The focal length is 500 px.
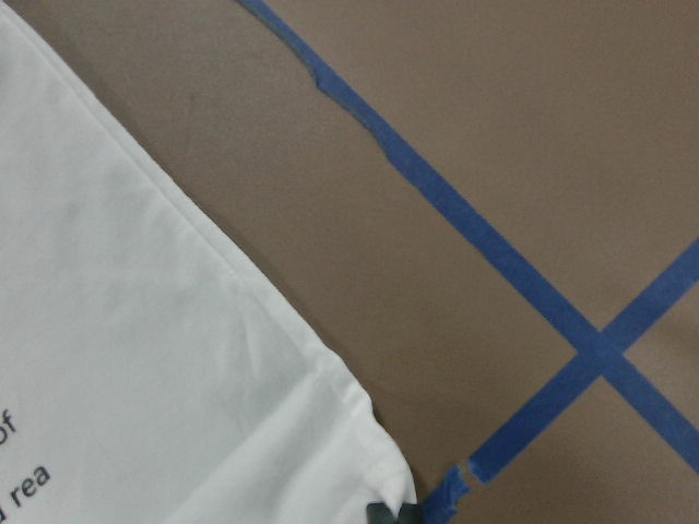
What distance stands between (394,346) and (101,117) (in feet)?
0.480

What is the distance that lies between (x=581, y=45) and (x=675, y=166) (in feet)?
0.184

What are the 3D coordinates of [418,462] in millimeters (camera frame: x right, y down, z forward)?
(23, 69, 171)

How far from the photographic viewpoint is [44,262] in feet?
0.643

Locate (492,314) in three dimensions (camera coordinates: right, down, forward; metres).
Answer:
(0.049, 0.019, 0.176)

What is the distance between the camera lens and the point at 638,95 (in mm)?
182

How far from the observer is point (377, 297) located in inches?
7.15

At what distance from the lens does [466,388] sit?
0.173 metres

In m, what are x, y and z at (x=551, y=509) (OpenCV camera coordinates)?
(0.065, 0.081, 0.164)

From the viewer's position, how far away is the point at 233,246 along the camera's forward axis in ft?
0.615

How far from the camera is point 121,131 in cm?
19.9

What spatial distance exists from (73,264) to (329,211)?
10.1 centimetres

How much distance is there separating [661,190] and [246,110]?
15.5 cm

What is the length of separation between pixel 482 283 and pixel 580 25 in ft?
0.344

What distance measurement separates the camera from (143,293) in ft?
0.621

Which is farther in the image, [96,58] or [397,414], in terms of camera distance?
[96,58]

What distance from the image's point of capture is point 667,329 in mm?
169

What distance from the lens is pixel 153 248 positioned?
0.191 metres

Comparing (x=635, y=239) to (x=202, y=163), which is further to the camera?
(x=202, y=163)

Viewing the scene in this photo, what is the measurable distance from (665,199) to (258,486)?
17.3 centimetres
